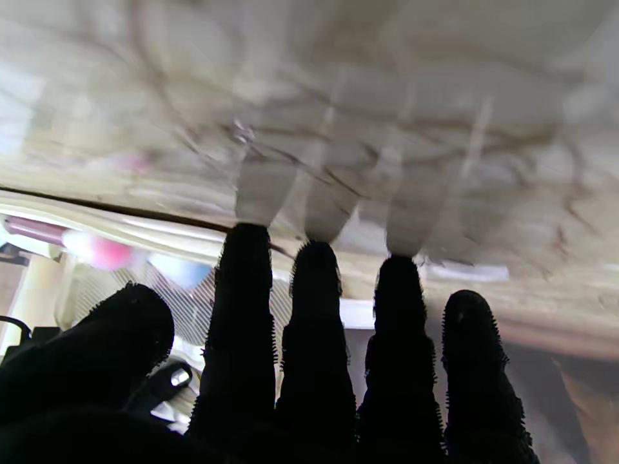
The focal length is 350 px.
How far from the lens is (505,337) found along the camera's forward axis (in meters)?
0.50

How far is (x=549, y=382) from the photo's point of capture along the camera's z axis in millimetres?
454

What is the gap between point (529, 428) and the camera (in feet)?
1.45

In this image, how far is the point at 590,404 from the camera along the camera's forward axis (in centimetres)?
42.6

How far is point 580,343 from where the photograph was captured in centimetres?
45.6

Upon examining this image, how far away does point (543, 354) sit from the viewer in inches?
18.49

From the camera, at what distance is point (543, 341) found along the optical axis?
0.47m

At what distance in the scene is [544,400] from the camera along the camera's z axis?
448mm

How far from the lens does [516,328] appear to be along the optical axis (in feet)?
1.63

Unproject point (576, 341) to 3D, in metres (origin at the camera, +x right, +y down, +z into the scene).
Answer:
(0.368, 0.150, 0.458)
